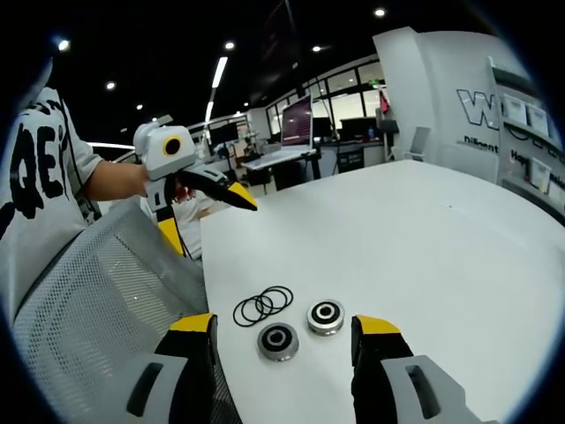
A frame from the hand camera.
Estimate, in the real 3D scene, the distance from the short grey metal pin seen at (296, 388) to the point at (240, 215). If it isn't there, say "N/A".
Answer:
N/A
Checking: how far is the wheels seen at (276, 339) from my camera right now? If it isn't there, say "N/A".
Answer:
16.3 cm.
